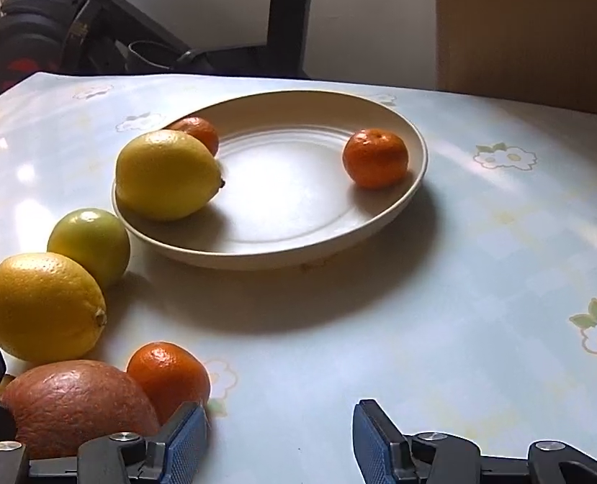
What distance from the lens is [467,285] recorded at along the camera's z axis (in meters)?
0.263

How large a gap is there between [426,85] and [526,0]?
713 mm

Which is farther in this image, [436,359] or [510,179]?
[510,179]

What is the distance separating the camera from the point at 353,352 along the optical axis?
0.238m

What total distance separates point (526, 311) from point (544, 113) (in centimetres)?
23.9

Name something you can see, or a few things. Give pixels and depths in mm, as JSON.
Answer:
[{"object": "exercise bike", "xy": [109, 4], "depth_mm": 895}, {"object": "brown-red fruit", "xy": [74, 406], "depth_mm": 151}, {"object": "mandarin", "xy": [168, 374], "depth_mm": 206}, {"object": "beige plate", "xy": [398, 208], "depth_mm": 279}]

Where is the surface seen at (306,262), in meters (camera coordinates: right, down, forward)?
(0.004, 0.011, 0.290)

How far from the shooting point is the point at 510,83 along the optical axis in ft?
1.499

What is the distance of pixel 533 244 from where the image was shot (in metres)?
0.281

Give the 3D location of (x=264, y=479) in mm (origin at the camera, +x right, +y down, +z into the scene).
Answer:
(-13, 91, 193)

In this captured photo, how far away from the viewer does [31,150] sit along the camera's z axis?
0.455m

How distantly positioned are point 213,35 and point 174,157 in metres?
0.986

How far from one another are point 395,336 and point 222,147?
212mm

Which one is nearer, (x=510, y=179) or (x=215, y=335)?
(x=215, y=335)

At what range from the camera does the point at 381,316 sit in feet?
0.833

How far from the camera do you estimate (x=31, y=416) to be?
0.487 ft

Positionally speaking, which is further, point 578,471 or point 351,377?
point 351,377

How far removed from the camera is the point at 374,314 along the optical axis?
0.839 feet
